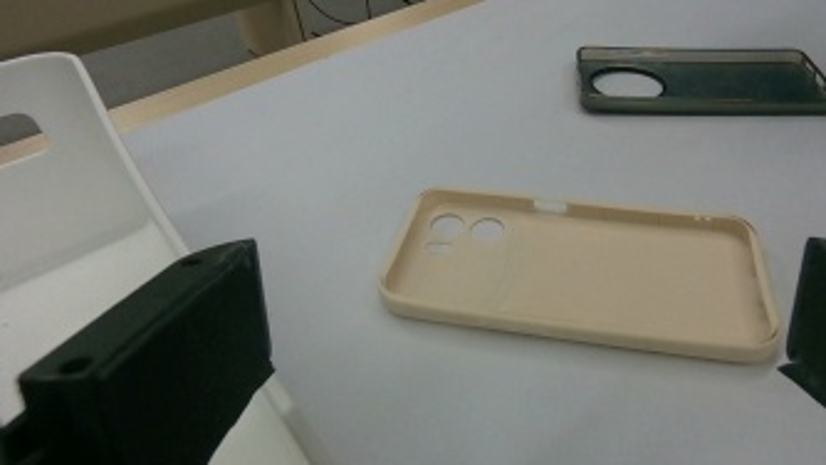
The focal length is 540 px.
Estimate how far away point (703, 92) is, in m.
0.370
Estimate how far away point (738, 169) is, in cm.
31.4
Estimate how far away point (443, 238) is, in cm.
27.7
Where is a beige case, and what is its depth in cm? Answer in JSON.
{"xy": [587, 275], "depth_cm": 25.3}
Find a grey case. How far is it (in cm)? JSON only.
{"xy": [708, 77], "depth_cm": 38.5}
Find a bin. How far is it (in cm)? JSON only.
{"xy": [45, 218], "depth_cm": 26.3}
